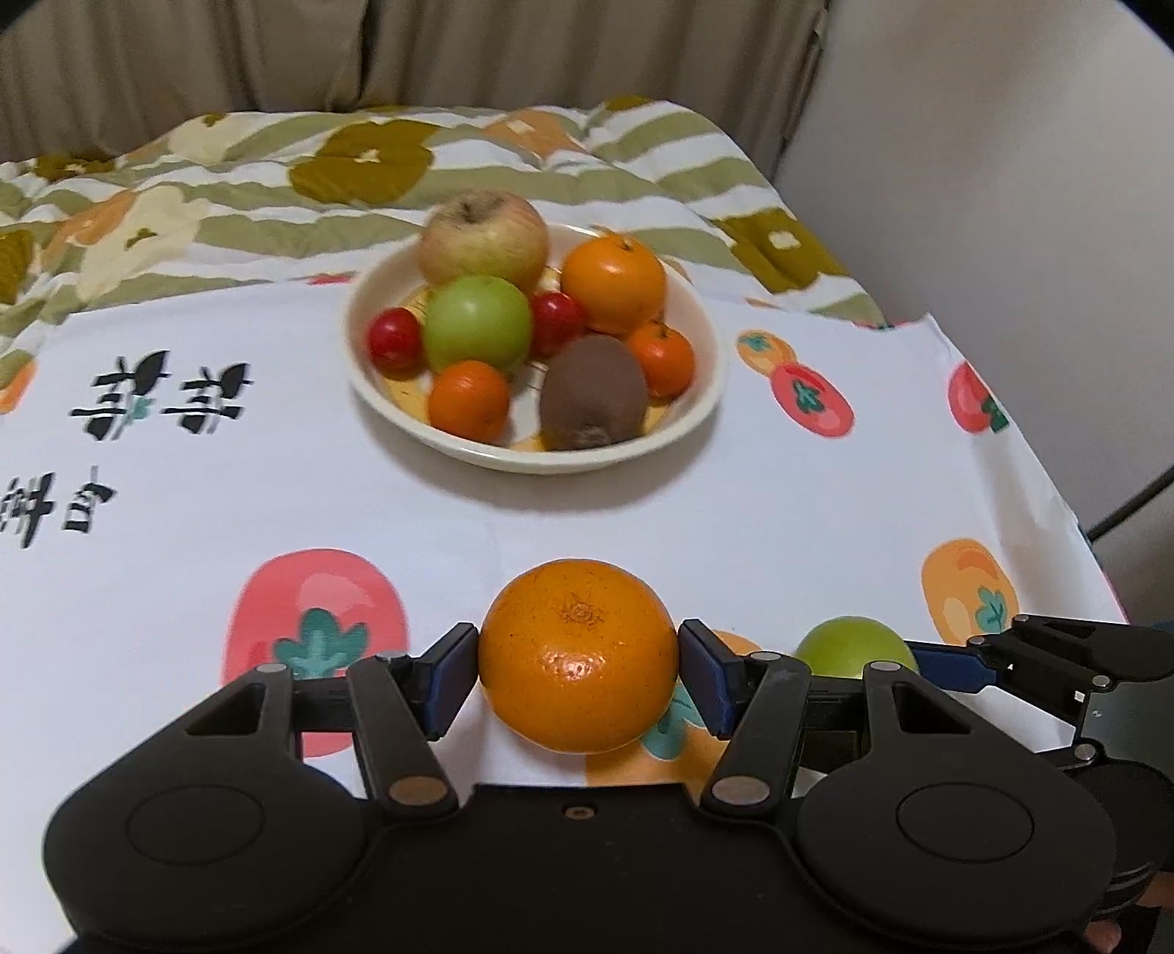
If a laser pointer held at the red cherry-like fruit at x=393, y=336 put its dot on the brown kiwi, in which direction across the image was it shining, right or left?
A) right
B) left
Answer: A
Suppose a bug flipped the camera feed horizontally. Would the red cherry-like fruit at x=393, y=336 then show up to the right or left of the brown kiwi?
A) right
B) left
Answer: A
